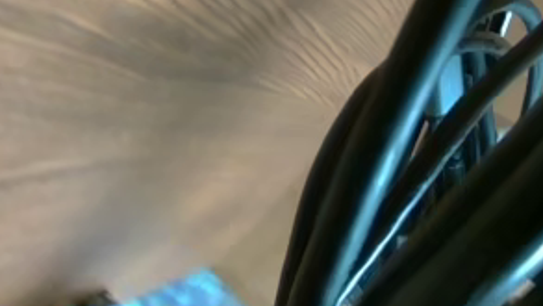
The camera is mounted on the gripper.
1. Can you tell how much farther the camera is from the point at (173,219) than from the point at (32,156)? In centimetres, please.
About 30 cm.
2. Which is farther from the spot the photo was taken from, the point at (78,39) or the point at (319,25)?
The point at (319,25).
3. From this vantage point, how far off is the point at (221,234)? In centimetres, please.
About 89 cm.
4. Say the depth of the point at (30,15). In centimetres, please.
About 26 cm.
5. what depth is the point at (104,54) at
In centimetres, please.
About 32 cm.
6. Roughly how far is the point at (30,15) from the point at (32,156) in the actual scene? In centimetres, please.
About 11 cm.
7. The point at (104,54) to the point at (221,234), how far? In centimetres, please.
About 60 cm.
